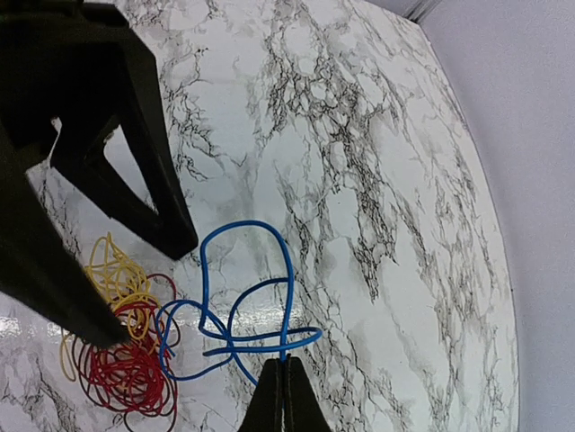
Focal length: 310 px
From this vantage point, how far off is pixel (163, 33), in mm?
308 mm
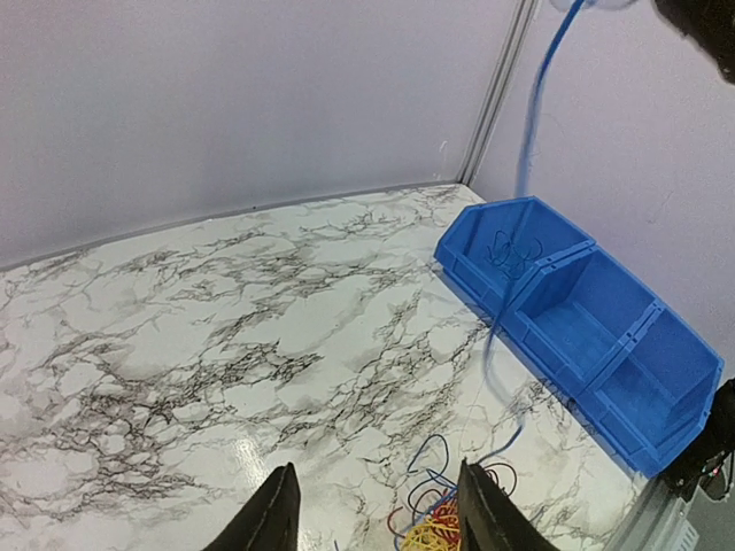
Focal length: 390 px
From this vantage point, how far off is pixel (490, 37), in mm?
697 mm
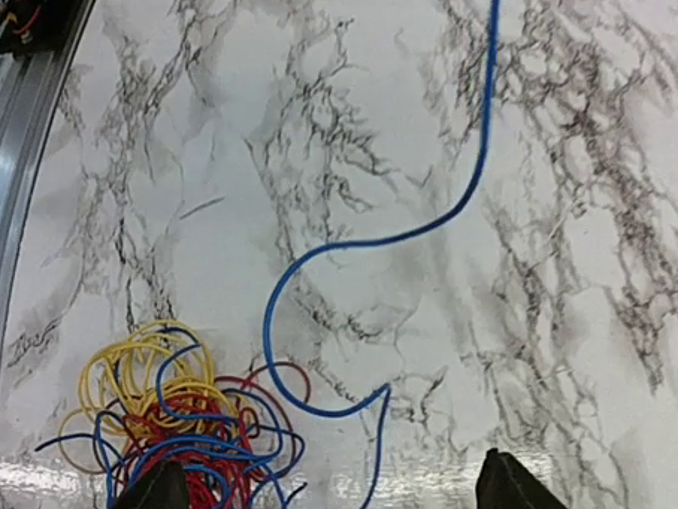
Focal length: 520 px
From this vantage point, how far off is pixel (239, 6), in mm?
378 mm
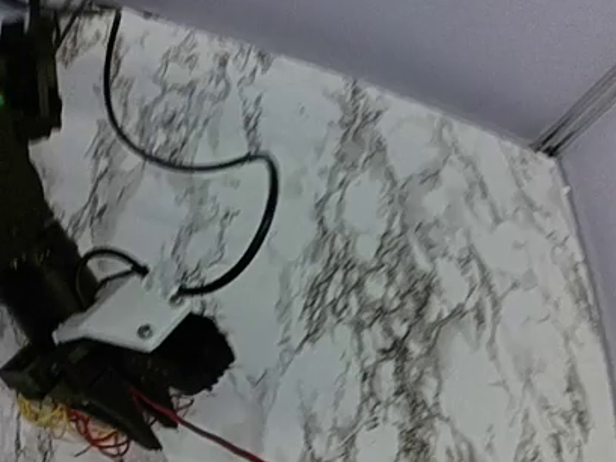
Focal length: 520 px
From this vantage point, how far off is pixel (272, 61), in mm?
606 mm
